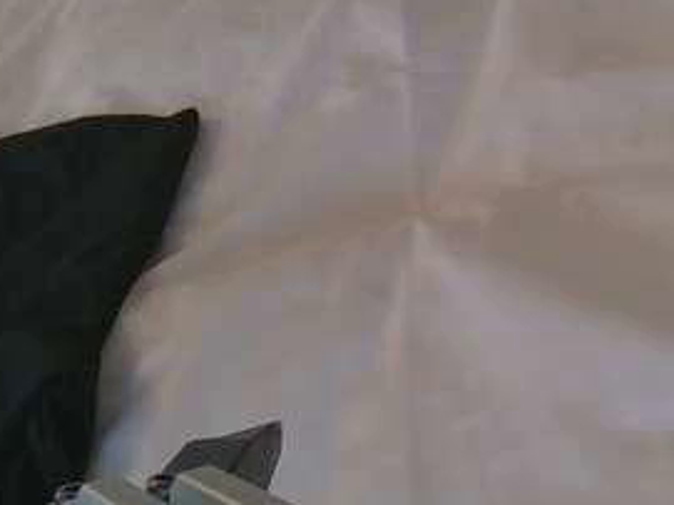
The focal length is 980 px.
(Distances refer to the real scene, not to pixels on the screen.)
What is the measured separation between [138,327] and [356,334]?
0.100 m

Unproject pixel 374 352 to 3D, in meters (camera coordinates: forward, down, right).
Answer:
(0.346, 0.035, 0.014)

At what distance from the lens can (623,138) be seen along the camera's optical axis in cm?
39.3

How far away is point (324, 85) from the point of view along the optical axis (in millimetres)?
522

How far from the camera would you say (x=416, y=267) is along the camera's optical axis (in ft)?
1.209

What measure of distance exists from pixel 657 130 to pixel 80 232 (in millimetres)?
277

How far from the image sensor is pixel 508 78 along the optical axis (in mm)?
462

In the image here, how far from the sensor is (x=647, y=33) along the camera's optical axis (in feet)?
1.438

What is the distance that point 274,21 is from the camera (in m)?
0.594

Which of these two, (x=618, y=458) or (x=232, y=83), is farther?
(x=232, y=83)

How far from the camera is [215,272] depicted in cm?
42.3

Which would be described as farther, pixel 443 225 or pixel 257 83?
pixel 257 83

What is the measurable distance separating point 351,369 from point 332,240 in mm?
81

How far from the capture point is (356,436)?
324mm

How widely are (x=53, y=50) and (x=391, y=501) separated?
1.577 ft

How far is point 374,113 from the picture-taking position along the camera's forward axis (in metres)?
0.489

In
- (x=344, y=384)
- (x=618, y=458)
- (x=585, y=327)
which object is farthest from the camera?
(x=344, y=384)

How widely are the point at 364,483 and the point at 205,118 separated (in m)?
0.288

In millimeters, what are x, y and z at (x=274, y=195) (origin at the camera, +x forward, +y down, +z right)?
(469, -27, -28)

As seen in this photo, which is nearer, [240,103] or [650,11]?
[650,11]

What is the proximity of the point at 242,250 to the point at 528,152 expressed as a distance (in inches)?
5.24

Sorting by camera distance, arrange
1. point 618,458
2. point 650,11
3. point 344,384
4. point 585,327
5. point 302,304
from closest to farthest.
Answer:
point 618,458, point 585,327, point 344,384, point 302,304, point 650,11

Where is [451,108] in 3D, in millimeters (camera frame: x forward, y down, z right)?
(469, -70, 56)
